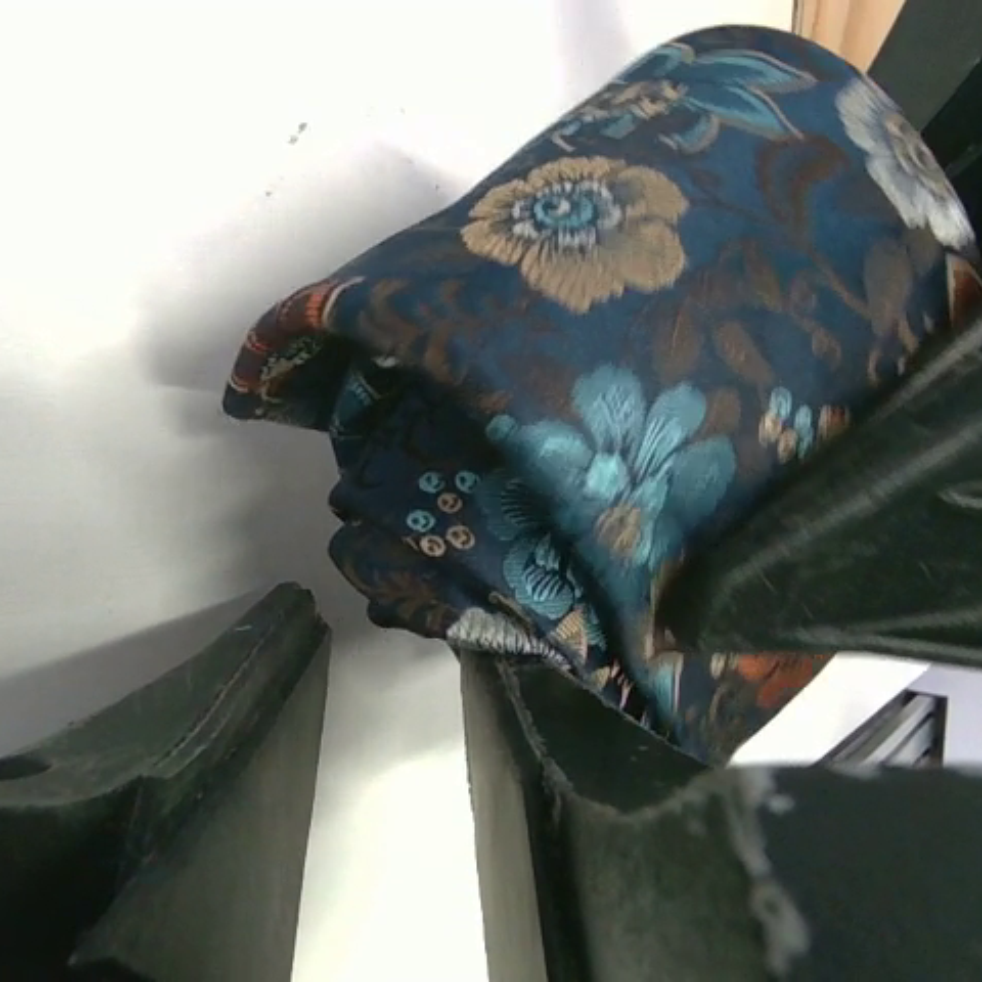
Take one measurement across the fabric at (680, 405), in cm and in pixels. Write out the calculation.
True size: about 9.4 cm
Edge pixels: (374, 621), (960, 209)
Size in the image = sqrt((960 - 374)^2 + (621 - 209)^2) = 716 px
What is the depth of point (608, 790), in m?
0.068
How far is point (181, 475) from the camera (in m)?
0.132
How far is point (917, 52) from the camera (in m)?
0.147
